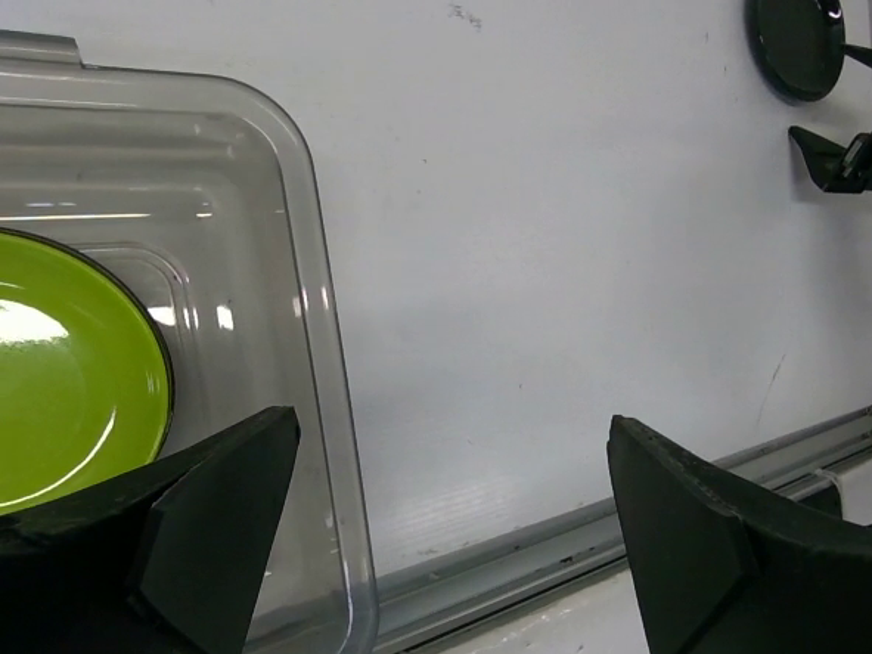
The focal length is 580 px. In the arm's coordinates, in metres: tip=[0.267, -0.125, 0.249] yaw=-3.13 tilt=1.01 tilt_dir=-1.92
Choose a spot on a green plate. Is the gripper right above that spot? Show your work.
Green plate: at (86, 380)
Going straight down, the gripper lands at: (301, 400)
Error right in the image: about -0.096 m
Error up in the image: about 0.009 m
Image right, in the arm's axes = (cos(yaw), sin(yaw)) = (cos(-3.13), sin(-3.13)) = (-1.000, -0.012)
Image up, in the arm's axes = (-sin(yaw), cos(yaw)) = (0.012, -1.000)
Move = error right * image right + error up * image up = -0.096 * (-1.000, -0.012) + 0.009 * (0.012, -1.000) = (0.096, -0.008) m
Target = tip + move = (0.267, -0.125) + (0.096, -0.008) = (0.363, -0.133) m
Length of the move = sqrt(0.096^2 + (-0.008)^2) = 0.096 m
Lined up (within 0.02 m)? 0.096 >= 0.02, so no
